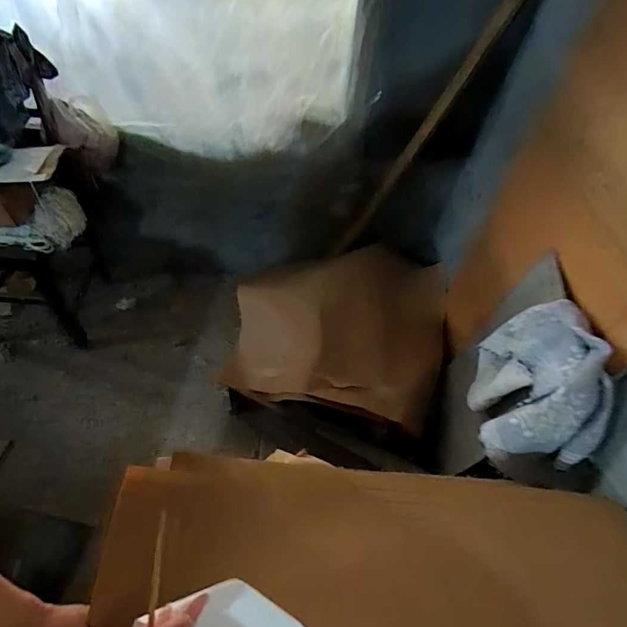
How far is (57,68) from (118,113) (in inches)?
7.14

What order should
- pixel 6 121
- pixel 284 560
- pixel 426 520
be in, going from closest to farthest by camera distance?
pixel 284 560, pixel 426 520, pixel 6 121

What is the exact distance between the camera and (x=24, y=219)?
1.061 metres

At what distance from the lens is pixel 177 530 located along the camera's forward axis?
1.714 feet

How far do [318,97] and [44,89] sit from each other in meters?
0.808

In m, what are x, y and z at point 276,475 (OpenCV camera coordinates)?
(-0.060, 0.254, 0.599)

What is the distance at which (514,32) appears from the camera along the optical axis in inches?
43.62

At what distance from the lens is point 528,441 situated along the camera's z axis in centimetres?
71.2

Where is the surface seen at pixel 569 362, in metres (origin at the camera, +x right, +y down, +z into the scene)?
(0.432, 0.086, 0.699)

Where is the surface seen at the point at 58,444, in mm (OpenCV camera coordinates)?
(-838, 431, 1209)

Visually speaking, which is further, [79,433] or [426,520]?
[79,433]

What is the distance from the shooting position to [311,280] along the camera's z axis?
1733mm

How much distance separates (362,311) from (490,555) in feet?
3.439

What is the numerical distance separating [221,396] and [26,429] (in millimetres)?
634

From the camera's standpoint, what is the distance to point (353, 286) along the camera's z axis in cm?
167.5

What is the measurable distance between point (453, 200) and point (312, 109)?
57.7 cm

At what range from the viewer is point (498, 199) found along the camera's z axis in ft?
4.258

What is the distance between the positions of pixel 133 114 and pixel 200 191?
1.129 feet

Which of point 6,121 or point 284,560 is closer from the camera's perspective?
point 284,560

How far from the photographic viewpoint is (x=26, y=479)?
1.135m

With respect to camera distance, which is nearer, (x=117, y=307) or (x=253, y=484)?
(x=253, y=484)

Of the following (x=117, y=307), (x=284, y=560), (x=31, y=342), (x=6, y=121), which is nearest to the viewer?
(x=284, y=560)

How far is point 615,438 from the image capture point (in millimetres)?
691
